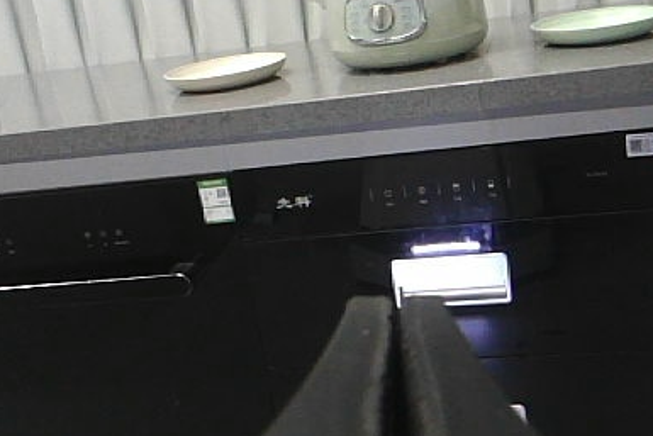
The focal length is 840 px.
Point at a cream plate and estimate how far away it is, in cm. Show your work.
Pixel: (214, 77)
Edge pixels: (167, 80), (281, 64)
Size in the image = sqrt((281 - 167)^2 + (80 - 64)^2) = 115 px
Physical size ≈ 17.8 cm
Depth = focal length * physical size / size in the image = 840 * 17.8 / 115 = 130.0 cm
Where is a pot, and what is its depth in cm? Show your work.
Pixel: (424, 17)
Edge pixels: (325, 31), (482, 6)
Size in the image = sqrt((482 - 325)^2 + (31 - 6)^2) = 159 px
Physical size ≈ 24.0 cm
Depth = focal length * physical size / size in the image = 840 * 24.0 / 159 = 126.8 cm
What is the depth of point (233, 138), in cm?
116.3
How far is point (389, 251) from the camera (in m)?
1.186
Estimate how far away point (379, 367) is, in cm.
9.4
